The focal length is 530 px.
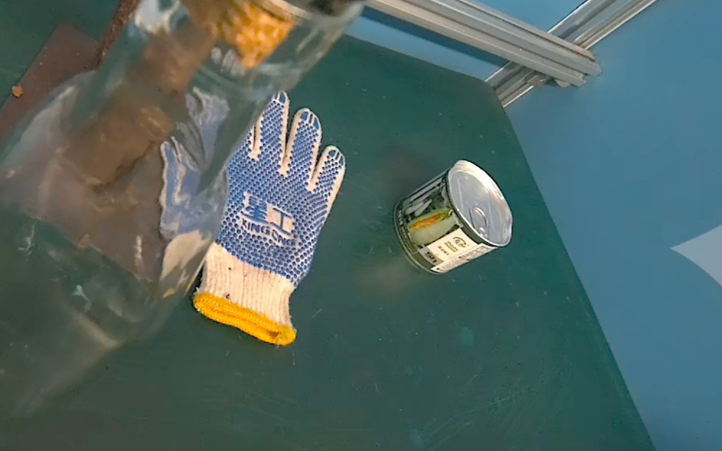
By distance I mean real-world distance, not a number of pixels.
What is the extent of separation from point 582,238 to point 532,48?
21.1 cm

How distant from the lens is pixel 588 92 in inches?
27.87

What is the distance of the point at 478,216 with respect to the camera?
1.526ft

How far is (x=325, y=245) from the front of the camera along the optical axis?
16.50 inches

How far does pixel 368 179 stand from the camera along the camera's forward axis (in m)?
0.489

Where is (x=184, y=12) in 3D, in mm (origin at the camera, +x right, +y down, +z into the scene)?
(-24, -27, 66)

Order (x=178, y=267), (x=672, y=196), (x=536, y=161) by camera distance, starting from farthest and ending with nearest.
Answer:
(x=536, y=161), (x=672, y=196), (x=178, y=267)

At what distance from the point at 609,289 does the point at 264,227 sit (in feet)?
1.489

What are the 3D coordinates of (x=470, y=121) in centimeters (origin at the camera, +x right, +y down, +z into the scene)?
(11.6, -11.3, 66.4)

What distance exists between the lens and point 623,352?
66.9cm

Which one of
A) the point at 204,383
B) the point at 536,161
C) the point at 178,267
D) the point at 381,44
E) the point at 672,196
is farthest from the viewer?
the point at 536,161

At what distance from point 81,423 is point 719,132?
24.98 inches

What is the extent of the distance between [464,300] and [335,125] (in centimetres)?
18.3

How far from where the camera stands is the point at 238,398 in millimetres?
318

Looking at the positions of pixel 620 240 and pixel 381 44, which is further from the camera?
pixel 620 240

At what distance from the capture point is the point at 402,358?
1.408 feet

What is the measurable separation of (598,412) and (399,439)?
266mm

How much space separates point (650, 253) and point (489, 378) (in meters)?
0.269

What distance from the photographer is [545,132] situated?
0.737 m

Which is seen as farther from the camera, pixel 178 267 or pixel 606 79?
pixel 606 79

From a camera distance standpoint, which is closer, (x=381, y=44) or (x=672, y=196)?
(x=381, y=44)

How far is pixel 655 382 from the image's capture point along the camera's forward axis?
0.650 m

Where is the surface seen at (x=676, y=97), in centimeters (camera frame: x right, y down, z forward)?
(30.8, -12.7, 65.3)
